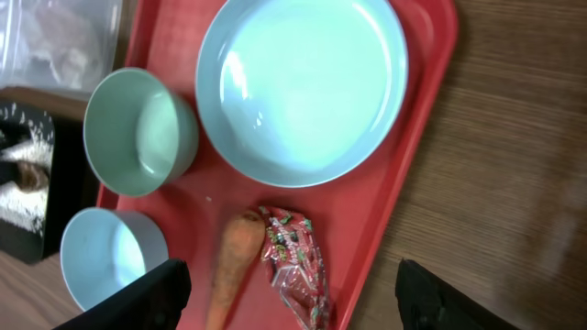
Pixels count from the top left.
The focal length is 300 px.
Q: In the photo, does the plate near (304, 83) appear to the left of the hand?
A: no
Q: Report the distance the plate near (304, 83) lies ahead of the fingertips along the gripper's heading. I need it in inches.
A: 7.8in
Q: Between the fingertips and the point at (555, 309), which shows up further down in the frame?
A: the point at (555, 309)
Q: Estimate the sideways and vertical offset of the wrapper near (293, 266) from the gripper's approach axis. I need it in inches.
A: 0.1in to the right and 4.8in down
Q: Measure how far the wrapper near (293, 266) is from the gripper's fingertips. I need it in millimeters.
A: 180mm
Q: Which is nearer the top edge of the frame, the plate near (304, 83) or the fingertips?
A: the plate near (304, 83)
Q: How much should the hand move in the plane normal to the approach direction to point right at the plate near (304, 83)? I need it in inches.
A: 0.4in to the right and 1.0in up
